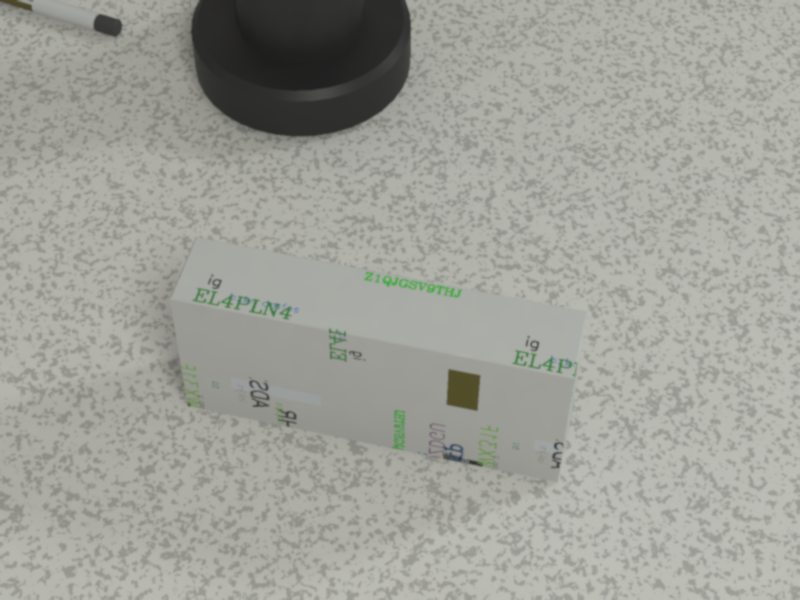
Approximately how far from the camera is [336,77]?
34.37 inches

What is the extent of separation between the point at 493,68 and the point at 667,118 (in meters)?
0.104

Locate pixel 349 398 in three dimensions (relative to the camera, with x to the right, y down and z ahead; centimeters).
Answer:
(-2.3, 4.5, 74.3)

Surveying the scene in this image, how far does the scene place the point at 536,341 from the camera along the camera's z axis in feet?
2.303

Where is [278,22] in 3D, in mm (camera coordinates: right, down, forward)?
(-64, -147, 859)

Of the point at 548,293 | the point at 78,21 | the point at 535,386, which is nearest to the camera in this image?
the point at 535,386

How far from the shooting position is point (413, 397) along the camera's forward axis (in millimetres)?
730

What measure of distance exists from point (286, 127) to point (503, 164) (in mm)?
120

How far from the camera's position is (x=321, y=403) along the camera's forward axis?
0.752 m

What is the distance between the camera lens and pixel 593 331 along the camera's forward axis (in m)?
0.812

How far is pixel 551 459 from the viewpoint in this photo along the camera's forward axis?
743 millimetres

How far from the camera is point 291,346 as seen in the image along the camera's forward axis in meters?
0.722

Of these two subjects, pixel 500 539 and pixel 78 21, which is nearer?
pixel 500 539

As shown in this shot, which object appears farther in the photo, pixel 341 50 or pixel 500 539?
pixel 341 50

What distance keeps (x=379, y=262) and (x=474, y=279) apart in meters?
0.050

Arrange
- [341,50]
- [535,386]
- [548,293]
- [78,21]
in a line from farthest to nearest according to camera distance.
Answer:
[78,21] > [341,50] > [548,293] > [535,386]

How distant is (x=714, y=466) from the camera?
2.505ft

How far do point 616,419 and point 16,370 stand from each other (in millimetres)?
294

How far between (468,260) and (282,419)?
0.138 metres

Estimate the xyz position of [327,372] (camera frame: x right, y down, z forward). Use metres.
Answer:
(-0.033, 0.033, 0.731)

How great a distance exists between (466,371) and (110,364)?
0.195 metres

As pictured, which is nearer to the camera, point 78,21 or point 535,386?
point 535,386

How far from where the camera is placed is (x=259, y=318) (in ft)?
2.333
